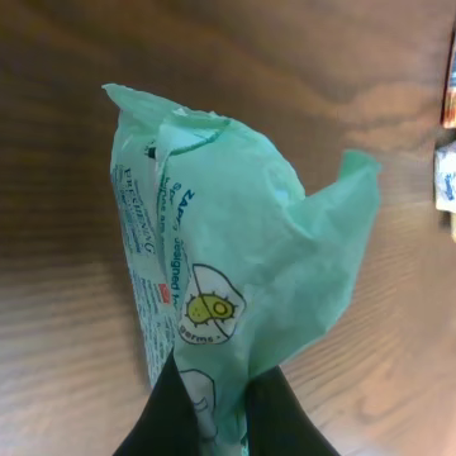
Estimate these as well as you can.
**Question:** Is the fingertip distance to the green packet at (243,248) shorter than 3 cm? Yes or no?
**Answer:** No.

